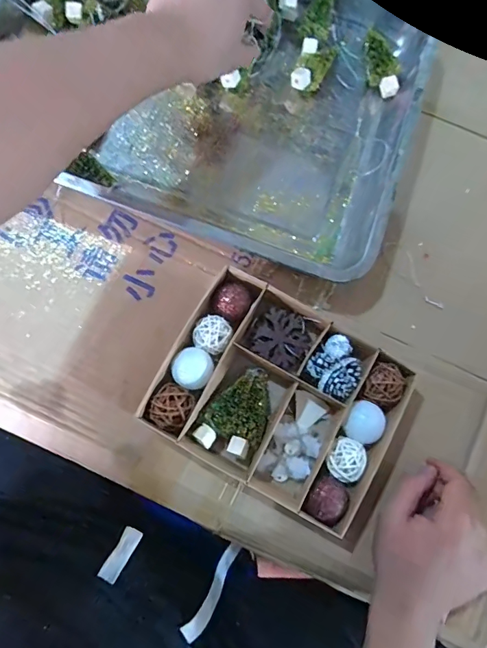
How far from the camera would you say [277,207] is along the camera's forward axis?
46.8 cm

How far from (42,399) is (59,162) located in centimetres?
22.6

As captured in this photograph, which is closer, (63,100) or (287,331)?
(63,100)

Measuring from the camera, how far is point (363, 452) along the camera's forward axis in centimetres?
39.1

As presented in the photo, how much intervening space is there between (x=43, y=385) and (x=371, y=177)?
39.4 cm

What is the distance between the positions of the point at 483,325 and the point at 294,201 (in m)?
0.235

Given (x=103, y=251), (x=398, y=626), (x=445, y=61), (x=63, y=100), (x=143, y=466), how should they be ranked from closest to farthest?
(x=63, y=100), (x=398, y=626), (x=143, y=466), (x=103, y=251), (x=445, y=61)

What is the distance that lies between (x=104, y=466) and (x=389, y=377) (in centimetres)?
28.0

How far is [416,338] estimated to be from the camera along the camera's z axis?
446mm

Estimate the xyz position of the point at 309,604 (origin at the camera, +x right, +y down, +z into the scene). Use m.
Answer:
(0.079, 0.334, 0.516)

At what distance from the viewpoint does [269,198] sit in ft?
1.536

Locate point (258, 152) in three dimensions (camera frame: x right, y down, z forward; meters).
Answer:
(0.016, -0.189, 0.476)

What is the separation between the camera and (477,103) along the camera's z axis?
1.625 feet

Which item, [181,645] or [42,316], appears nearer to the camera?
[181,645]

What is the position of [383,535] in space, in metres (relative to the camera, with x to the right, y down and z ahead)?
(0.123, 0.185, 0.379)

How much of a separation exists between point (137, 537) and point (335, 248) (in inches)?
13.30

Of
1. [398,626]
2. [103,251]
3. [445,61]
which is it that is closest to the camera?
[398,626]

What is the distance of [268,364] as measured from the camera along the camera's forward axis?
41.8 cm

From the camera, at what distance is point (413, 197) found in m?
0.476

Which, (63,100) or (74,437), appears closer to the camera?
(63,100)

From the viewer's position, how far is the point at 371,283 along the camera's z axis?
457 millimetres

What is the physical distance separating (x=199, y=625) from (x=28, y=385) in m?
0.270

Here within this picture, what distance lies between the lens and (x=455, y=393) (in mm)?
434
